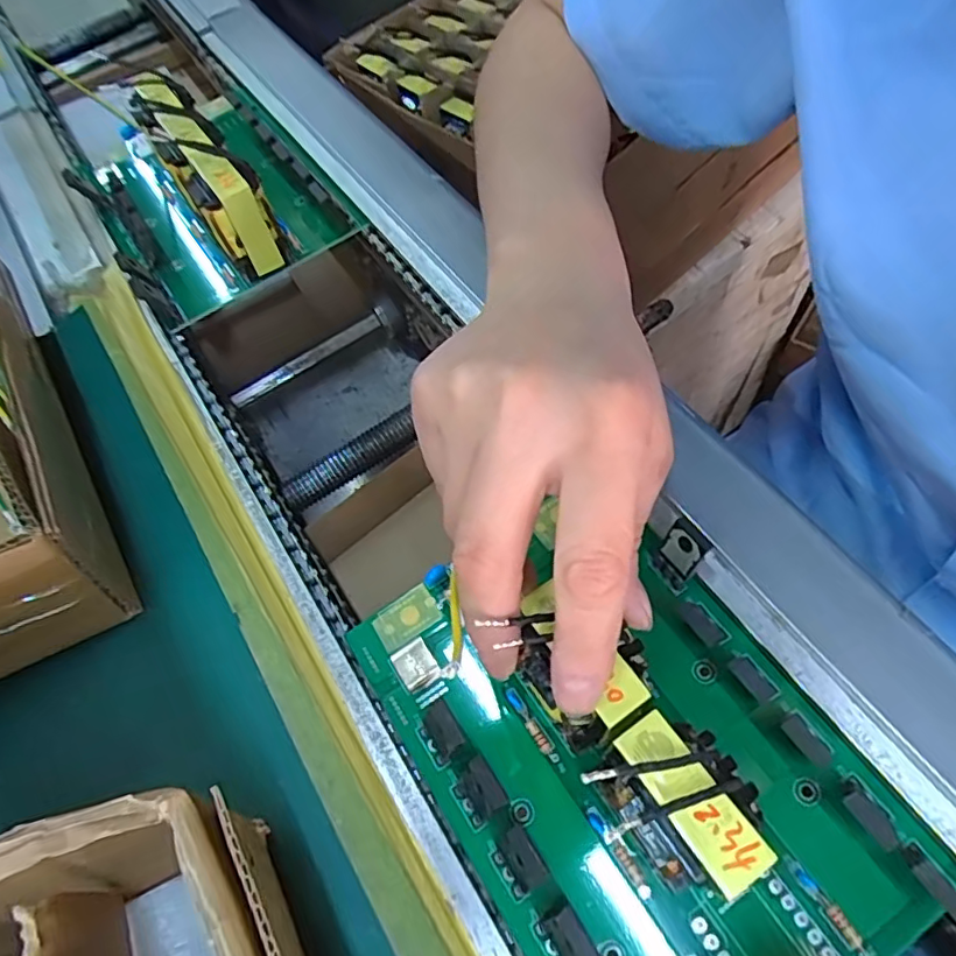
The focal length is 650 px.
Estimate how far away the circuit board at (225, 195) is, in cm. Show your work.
Edges: (135, 76), (268, 277)
Physical size ≈ 13.3 cm
Size in the image = sqrt((268 - 135)^2 + (277 - 76)^2) = 241 px
Depth = focal length * physical size / size in the image = 650 * 13.3 / 241 = 35.9 cm
